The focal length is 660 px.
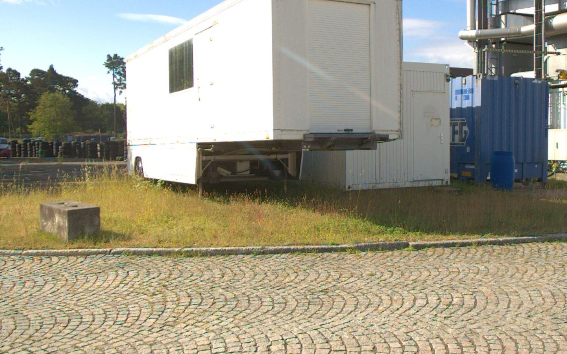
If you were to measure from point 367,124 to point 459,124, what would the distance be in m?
6.91

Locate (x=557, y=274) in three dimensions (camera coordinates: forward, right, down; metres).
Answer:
(7.28, 3.10, 1.06)

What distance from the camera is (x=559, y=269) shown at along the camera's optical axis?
7.50 m

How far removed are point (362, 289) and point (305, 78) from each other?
443 centimetres

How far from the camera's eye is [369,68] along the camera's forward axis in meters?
10.9

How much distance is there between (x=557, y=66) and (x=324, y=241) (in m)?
16.4

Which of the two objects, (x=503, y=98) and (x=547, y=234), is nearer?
(x=547, y=234)

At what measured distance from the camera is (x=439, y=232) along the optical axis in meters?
9.84

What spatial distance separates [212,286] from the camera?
23.4 feet

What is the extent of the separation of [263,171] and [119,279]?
25.4 feet

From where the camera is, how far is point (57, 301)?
687 centimetres

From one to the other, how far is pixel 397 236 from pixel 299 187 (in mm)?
5887

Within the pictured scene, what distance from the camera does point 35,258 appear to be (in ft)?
30.1

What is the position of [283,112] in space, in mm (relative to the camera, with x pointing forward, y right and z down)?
(10245, -5, -959)

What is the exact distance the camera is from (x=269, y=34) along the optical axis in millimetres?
10223

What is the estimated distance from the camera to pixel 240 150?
13075 millimetres

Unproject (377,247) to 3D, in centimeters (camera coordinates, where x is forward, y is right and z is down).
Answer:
(915, 131, 94)

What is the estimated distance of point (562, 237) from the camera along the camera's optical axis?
956 cm

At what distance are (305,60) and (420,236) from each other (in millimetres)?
3181

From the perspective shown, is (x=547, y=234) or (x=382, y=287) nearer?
(x=382, y=287)

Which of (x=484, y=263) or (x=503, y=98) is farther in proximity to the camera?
(x=503, y=98)

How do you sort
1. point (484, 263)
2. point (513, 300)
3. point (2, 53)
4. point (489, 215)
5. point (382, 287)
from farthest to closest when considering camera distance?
point (2, 53)
point (489, 215)
point (484, 263)
point (382, 287)
point (513, 300)

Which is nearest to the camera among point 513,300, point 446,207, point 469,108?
point 513,300
